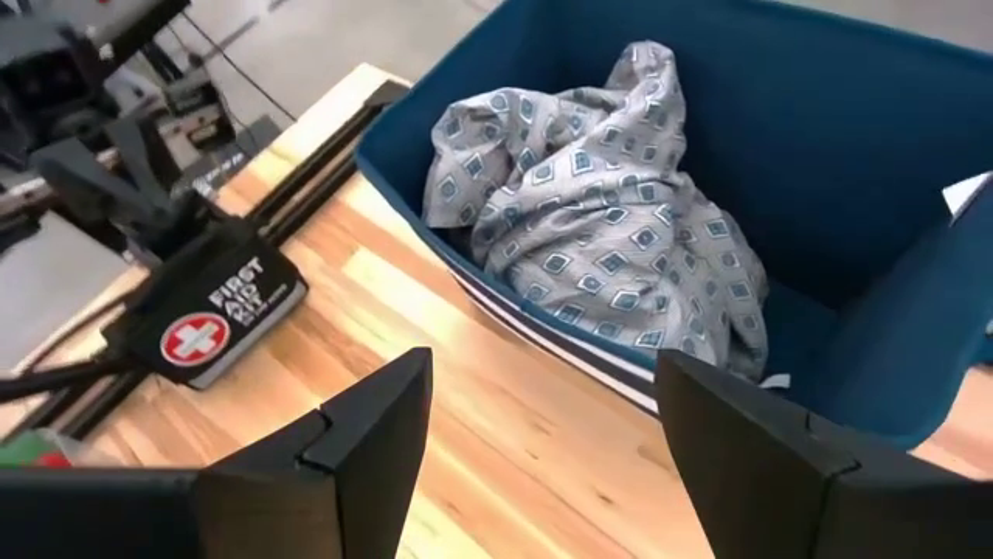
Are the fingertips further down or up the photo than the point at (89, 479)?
up
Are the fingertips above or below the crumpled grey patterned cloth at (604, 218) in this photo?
below
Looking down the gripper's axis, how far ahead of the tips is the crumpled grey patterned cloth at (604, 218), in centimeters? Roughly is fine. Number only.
27
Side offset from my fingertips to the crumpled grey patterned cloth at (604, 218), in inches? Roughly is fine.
3 to the right
